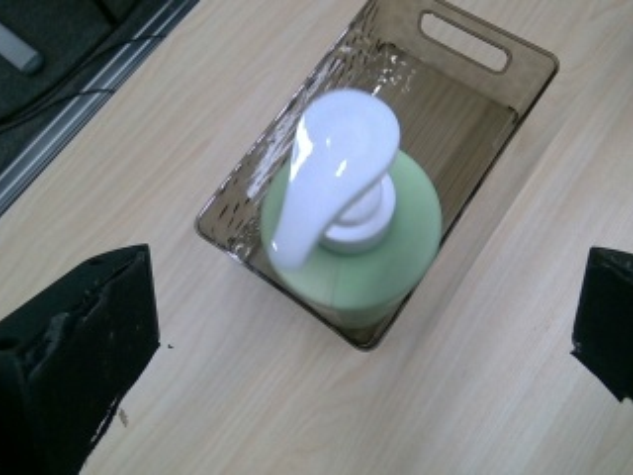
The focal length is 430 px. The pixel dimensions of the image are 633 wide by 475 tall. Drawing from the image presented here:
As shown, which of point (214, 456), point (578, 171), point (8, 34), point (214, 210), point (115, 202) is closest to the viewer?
point (214, 210)

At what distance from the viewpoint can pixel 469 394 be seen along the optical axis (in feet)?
1.10

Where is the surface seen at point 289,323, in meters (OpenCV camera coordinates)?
(-0.022, 0.072, 0.361)

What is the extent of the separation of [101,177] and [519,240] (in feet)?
1.27

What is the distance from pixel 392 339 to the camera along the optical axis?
0.35m

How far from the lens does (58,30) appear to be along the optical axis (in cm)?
123.1

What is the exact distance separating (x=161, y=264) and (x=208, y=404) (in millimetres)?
128

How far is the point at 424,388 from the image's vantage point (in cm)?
33.9

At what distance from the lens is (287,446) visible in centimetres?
33.8

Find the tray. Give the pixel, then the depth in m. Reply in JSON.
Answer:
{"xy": [446, 109], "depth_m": 0.396}

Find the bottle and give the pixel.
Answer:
(357, 232)

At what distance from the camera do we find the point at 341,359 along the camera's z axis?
35.0 cm

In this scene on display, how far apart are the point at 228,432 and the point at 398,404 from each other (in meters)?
0.14

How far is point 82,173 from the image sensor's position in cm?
41.5

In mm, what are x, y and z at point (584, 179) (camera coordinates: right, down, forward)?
(235, -51, 369)

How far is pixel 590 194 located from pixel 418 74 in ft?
0.62

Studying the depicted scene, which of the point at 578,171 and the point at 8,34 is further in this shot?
the point at 8,34

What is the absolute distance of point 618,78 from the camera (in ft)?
1.28

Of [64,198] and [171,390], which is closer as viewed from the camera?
[171,390]
